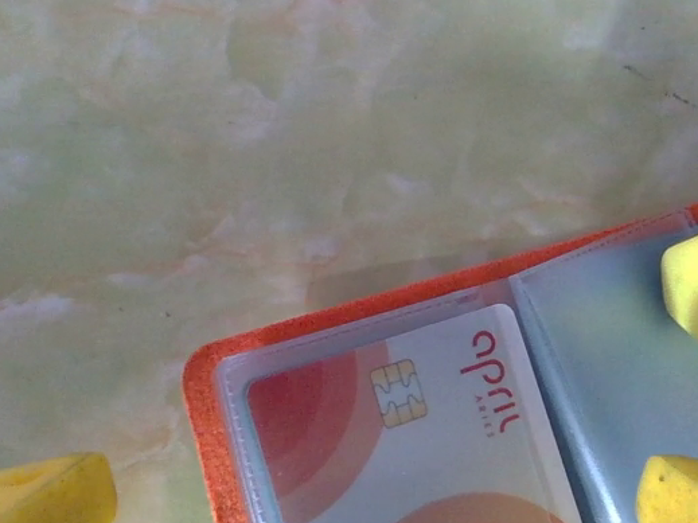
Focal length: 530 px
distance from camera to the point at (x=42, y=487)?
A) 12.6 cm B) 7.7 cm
B

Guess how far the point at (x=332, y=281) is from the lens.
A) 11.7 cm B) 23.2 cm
A

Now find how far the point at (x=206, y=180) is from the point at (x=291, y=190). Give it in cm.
1.9 cm

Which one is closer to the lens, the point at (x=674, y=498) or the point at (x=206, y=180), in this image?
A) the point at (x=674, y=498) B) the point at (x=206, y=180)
A

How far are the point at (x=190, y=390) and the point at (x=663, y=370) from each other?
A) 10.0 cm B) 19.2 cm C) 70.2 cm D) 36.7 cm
A

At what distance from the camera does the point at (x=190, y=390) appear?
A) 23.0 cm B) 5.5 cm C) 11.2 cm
C

